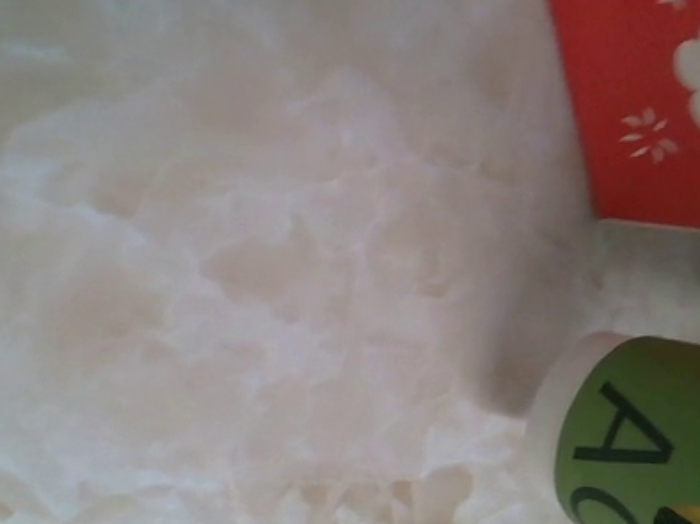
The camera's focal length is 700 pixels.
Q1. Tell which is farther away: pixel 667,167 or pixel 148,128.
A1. pixel 667,167

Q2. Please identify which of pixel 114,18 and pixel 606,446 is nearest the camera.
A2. pixel 114,18

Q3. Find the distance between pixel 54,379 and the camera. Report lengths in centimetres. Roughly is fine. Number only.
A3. 17

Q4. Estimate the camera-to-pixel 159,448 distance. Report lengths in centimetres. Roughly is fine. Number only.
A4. 18

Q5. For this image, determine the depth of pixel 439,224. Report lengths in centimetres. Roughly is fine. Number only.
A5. 23

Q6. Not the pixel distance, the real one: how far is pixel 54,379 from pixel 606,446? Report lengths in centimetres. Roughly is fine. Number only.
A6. 15

